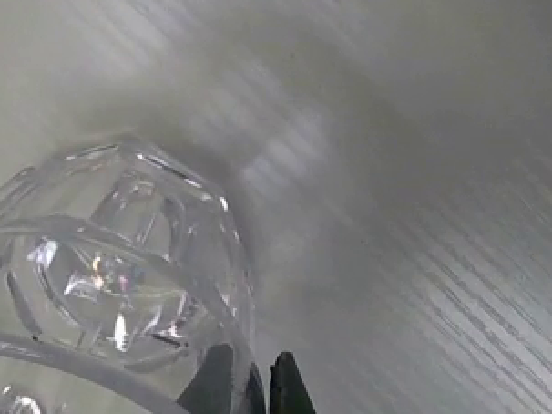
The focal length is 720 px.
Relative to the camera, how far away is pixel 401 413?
18.8 centimetres

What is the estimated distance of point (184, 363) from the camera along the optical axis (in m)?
0.181

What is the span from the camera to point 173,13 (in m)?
0.152

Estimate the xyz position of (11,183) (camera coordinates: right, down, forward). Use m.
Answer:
(-0.067, -0.006, 0.183)

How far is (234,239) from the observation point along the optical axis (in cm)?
17.4

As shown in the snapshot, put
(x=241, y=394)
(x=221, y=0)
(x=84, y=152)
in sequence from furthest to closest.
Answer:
(x=84, y=152) → (x=221, y=0) → (x=241, y=394)

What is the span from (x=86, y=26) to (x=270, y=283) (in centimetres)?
7.3

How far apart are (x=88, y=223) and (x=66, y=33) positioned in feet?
0.148

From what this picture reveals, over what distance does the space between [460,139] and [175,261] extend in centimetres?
7.4

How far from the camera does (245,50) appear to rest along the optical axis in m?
0.152

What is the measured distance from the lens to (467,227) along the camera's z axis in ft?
0.516

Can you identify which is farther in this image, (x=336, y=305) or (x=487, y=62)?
(x=336, y=305)

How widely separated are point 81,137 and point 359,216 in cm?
6.8

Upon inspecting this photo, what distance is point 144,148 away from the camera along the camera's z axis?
0.553ft

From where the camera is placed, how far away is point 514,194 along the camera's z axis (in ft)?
0.496

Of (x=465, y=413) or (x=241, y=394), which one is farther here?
(x=465, y=413)

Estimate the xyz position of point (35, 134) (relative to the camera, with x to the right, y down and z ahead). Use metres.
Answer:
(-0.058, -0.017, 0.175)
